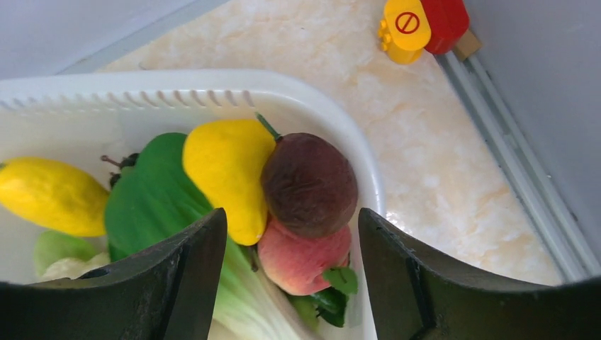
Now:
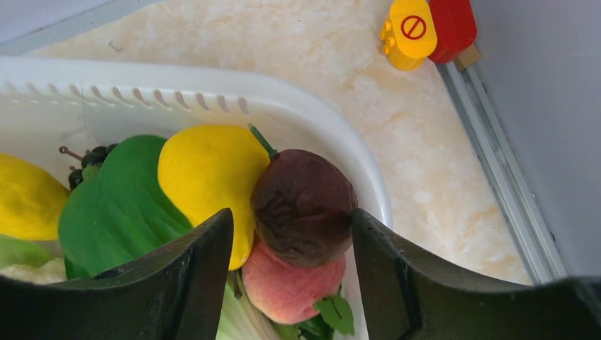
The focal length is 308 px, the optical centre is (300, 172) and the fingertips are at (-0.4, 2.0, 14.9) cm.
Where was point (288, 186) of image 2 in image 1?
[289, 162]
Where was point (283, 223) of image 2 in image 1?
[285, 194]
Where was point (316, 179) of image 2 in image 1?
[313, 155]
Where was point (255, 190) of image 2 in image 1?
[264, 169]
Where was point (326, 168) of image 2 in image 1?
[322, 145]
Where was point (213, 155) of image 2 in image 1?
[228, 141]
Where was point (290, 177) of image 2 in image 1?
[290, 154]
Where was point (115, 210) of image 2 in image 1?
[149, 197]
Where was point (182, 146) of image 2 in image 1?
[201, 135]
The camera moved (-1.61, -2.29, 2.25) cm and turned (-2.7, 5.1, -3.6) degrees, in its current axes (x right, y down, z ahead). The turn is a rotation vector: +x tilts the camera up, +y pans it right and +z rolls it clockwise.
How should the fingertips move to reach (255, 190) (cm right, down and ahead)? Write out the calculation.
In image 1: (264, 169)
Lens distortion: small
Corrected for the turn = (264, 169) rotated by (2.7, -5.1, 3.6) degrees = (236, 151)
Parallax in y = 151 − 190 = -39 px
Pixels from centre = 151 − 172 = -21 px
Depth = (focal length × move down − pixels from centre × move ahead) ÷ parallax = (308 × (-2.29) − (-21) × 2.25) ÷ (-39) = (-705.32 − (-47.25)) ÷ (-39) = -658.07 ÷ (-39) = 16.9 cm
Right of the camera = (x − centre x) × depth ÷ focal length = (255 − 300) × 16.9 ÷ 308 = -2.5 cm
Down from the camera = (y − centre y) × depth ÷ focal length = (190 − 172) × 16.9 ÷ 308 = 1.0 cm
From the fingertips = (right, down, depth) − fingertips = (-2.5, 1.0, 16.9) − (-0.4, 2.0, 14.9) = (-2.1, -1.0, 2.0) cm
Would closing now pinch that exact spot? no
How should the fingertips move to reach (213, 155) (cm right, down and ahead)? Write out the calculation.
In image 1: (228, 141)
Lens distortion: small
Corrected for the turn = (228, 141) rotated by (2.7, -5.1, 3.6) degrees = (200, 120)
Parallax in y = 120 − 155 = -35 px
Pixels from centre = 120 − 172 = -52 px
Depth = (focal length × move down − pixels from centre × move ahead) ÷ parallax = (308 × (-2.29) − (-52) × 2.25) ÷ (-35) = (-705.32 − (-117)) ÷ (-35) = -588.32 ÷ (-35) = 16.8 cm
Right of the camera = (x − centre x) × depth ÷ focal length = (213 − 300) × 16.8 ÷ 308 = -4.7 cm
Down from the camera = (y − centre y) × depth ÷ focal length = (155 − 172) × 16.8 ÷ 308 = -0.9 cm
From the fingertips = (right, down, depth) − fingertips = (-4.7, -0.9, 16.8) − (-0.4, 2.0, 14.9) = (-4.3, -2.9, 1.9) cm
Would closing now pinch that exact spot? no
